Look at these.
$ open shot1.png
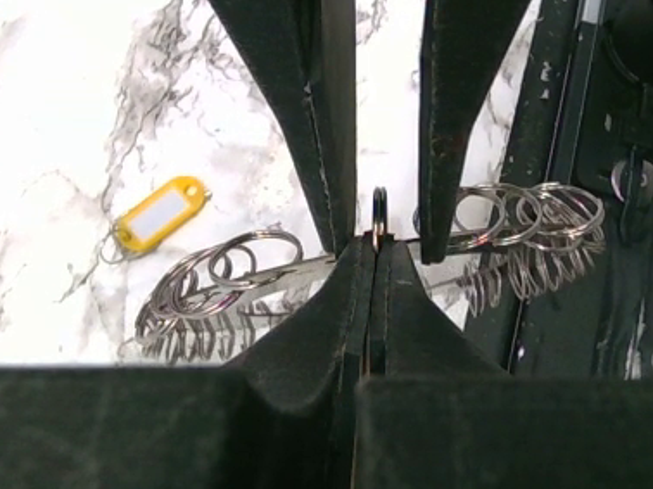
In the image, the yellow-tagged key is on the left.
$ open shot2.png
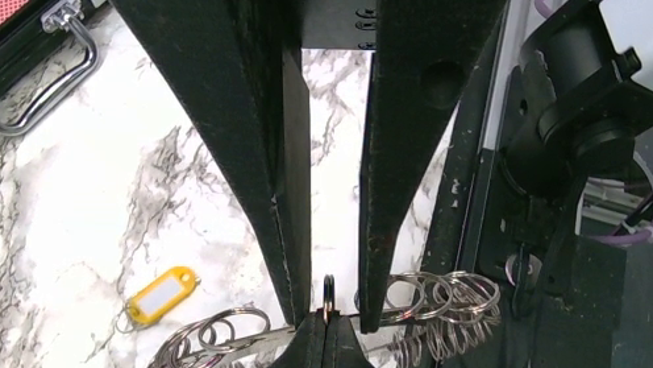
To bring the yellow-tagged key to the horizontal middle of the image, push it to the right.
